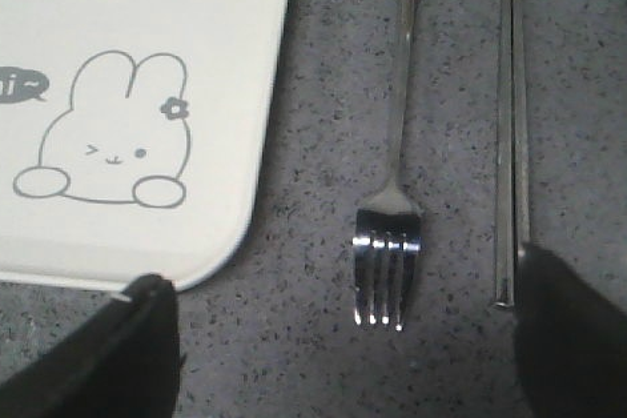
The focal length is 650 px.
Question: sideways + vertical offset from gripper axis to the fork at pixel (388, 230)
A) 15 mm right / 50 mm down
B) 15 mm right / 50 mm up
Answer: A

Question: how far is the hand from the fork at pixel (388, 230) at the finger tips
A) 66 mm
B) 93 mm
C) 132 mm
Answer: C

